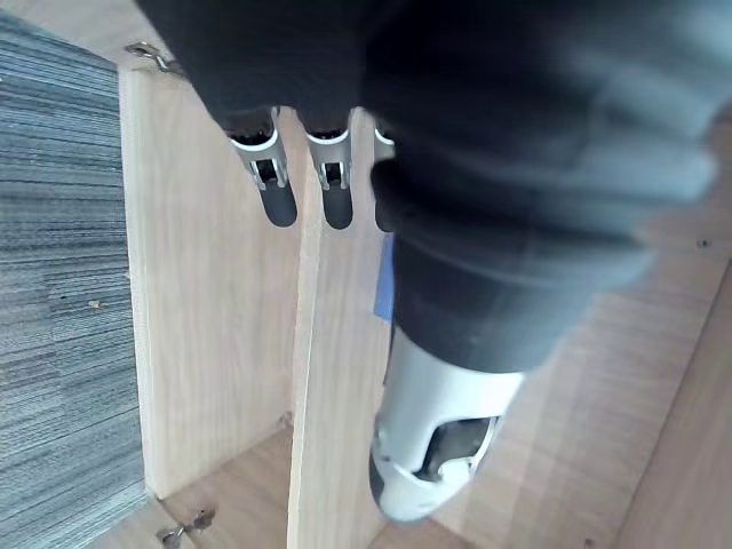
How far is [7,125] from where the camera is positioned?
1.507 ft

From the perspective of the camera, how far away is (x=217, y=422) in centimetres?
77.5

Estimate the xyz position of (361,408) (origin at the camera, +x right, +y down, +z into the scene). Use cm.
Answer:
(-2.3, 18.3, 51.4)

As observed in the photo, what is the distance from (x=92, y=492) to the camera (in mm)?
662

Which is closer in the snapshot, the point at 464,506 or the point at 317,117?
the point at 317,117

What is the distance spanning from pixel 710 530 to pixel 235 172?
816 millimetres

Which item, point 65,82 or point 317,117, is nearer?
point 317,117

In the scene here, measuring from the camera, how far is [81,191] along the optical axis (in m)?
0.55

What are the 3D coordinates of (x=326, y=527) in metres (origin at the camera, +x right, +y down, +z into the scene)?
(-0.075, 0.358, 0.515)

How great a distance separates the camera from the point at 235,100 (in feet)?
0.23

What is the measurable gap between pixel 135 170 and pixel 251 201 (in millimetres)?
200

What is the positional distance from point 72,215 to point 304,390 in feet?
1.57

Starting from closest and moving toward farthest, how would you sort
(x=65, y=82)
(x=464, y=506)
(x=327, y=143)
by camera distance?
1. (x=327, y=143)
2. (x=65, y=82)
3. (x=464, y=506)

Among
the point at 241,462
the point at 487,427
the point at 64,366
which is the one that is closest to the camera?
the point at 487,427

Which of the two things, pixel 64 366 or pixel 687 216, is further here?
pixel 64 366

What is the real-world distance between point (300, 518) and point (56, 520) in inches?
20.67

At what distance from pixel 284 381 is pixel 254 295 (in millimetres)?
274

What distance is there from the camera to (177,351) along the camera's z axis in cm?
66.6

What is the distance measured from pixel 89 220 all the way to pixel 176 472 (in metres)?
0.52

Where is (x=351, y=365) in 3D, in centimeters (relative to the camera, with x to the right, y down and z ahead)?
(-3.4, 10.8, 46.6)

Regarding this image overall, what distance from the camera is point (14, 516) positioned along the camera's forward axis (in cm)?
56.2

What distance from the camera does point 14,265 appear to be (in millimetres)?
503

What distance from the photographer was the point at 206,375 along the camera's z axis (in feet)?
2.38
